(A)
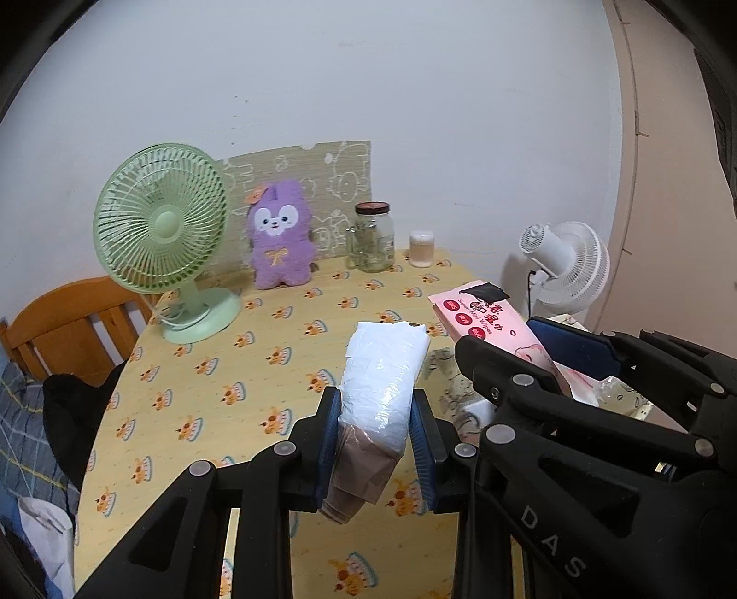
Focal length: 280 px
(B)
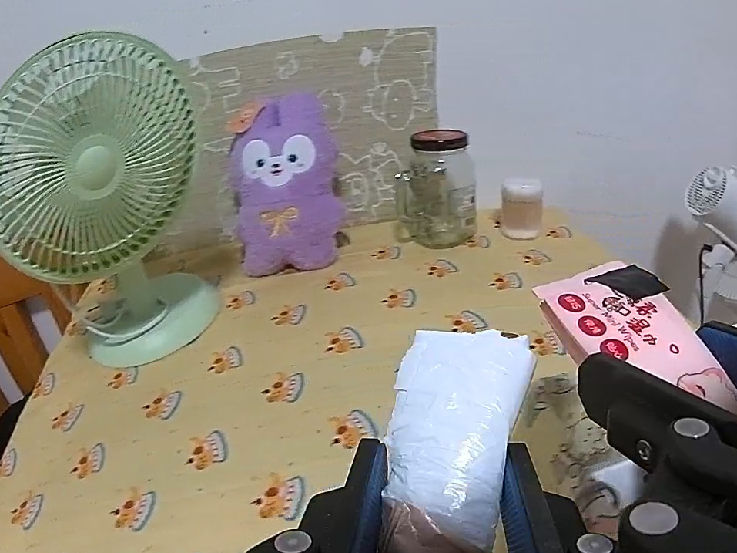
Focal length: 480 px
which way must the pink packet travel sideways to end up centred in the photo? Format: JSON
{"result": "left"}
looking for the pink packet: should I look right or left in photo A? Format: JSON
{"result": "right"}
